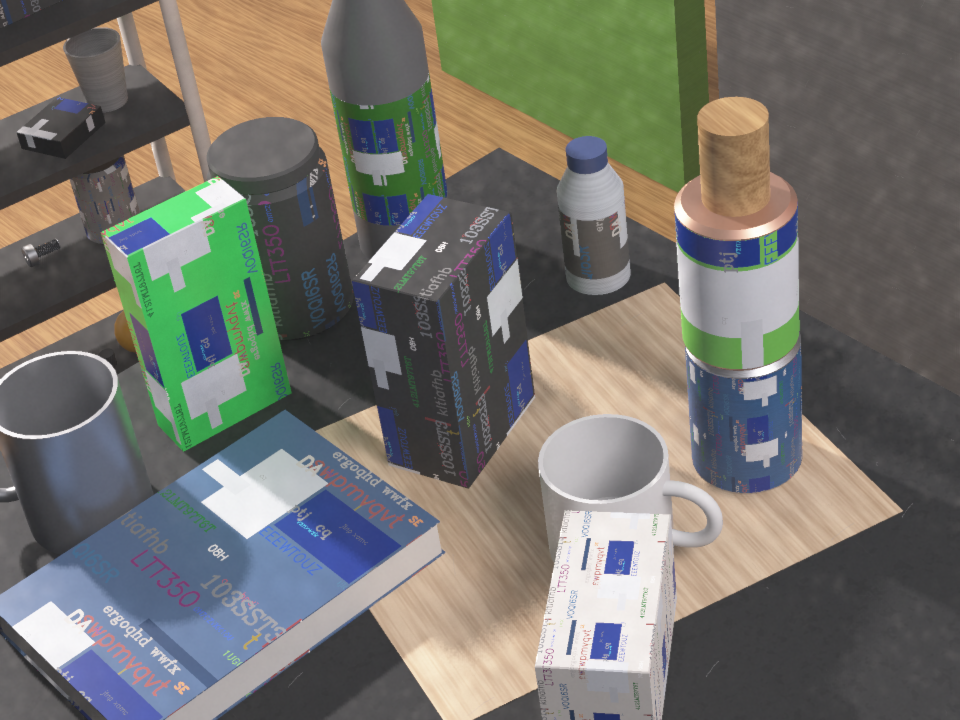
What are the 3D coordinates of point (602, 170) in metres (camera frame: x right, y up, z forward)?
(0.089, 0.138, 1.414)

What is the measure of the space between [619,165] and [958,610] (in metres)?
1.924

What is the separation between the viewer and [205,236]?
51.35 inches

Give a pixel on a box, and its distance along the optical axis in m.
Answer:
(198, 311), 1.332 m

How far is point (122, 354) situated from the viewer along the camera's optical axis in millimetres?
2808

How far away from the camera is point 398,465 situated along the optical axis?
1.343 metres

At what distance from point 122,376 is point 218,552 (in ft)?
0.817

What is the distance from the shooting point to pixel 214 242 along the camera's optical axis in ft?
4.302

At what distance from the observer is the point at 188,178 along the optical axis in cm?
317.1

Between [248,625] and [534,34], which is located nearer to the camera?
[248,625]

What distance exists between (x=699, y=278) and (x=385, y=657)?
1.007 ft

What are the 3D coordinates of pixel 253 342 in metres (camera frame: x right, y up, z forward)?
(-0.161, 0.012, 1.375)

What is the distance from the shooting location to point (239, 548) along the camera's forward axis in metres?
1.262

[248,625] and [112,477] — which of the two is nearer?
[248,625]

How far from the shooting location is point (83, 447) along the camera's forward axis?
4.139 feet

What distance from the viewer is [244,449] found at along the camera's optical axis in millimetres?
1336

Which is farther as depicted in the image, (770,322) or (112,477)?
(112,477)

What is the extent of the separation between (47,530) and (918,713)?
1.909ft
